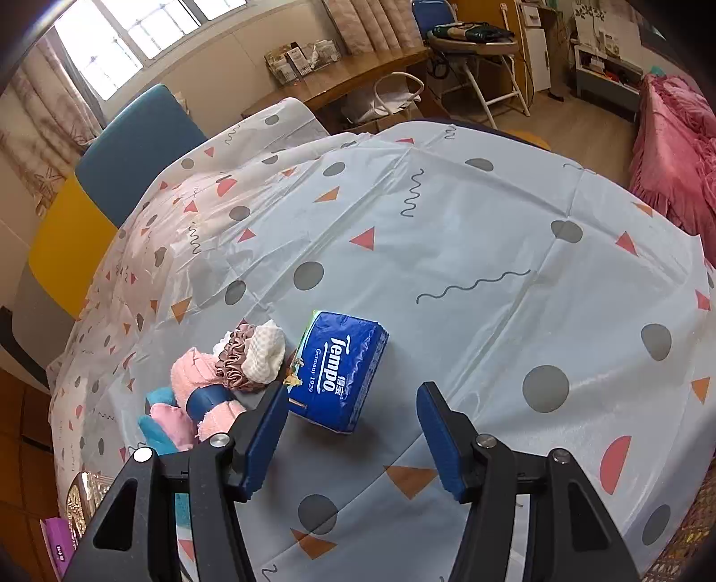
1. Find the distance between the blue tissue pack located at column 339, row 371 and the camera. (Unit: cm) Digits only.
16.6
2. What is the distance between the camera and the surface at column 254, row 209 (cm)? Digits only.
35.1
3. I need to know which is nearer the camera, the surface at column 571, row 240 or the surface at column 509, row 187.
surface at column 571, row 240
4. Next: the surface at column 513, row 263 or the surface at column 346, row 206, which is closer to the camera?
surface at column 513, row 263
